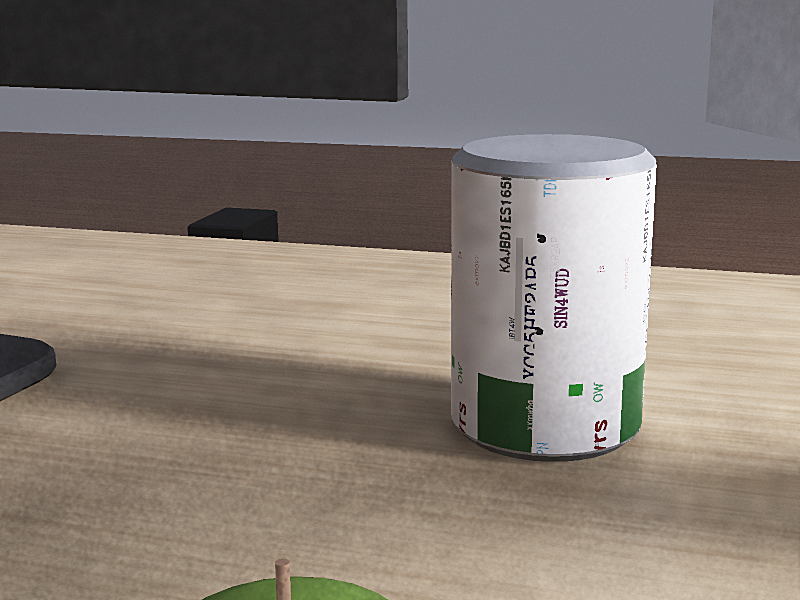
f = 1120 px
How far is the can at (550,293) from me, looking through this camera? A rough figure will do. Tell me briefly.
Roughly 386 mm from the viewpoint.
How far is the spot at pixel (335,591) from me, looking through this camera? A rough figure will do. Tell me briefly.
Roughly 206 mm from the viewpoint.
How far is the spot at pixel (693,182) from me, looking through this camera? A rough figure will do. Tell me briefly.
Roughly 4086 mm from the viewpoint.
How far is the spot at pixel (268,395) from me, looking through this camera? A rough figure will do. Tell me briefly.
Roughly 475 mm from the viewpoint.
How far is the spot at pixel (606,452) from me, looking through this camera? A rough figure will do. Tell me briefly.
Roughly 412 mm from the viewpoint.
